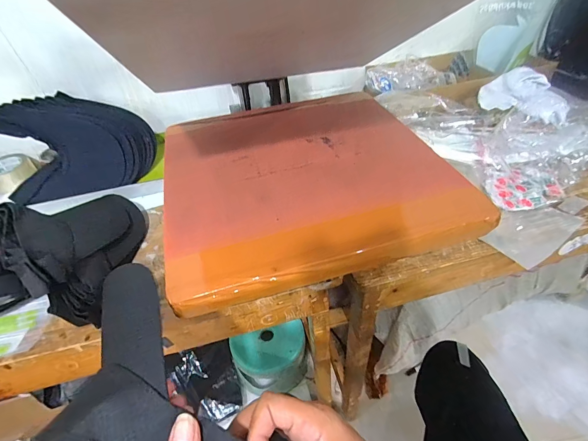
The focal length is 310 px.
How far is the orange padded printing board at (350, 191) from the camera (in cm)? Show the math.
Edge pixels: (167, 297), (496, 207)
Physical size: about 49.7 cm
Apparent size = sqrt((496 - 167)^2 + (297 - 207)^2) = 341 px
Distance from the camera = focal length * physical size / apparent size = 310 * 49.7 / 341 = 45.2 cm
